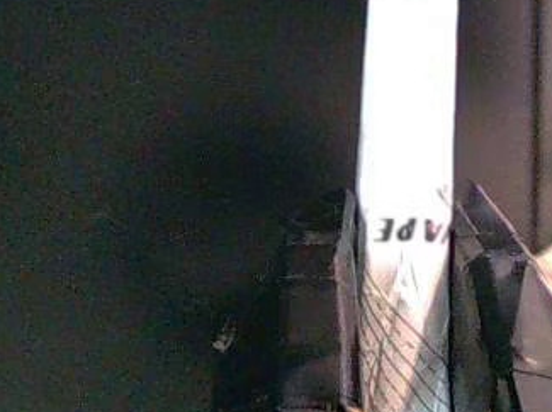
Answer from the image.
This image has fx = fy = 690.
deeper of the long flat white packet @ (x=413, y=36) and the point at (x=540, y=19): point at (x=540, y=19)
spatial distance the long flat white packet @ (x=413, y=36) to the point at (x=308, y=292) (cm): 4.0
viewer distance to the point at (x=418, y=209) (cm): 8.8
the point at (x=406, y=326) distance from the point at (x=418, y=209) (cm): 1.5
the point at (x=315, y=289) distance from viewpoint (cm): 7.9
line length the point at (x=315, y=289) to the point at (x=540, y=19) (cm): 68.0
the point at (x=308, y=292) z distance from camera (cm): 7.9
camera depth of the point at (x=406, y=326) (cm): 8.5
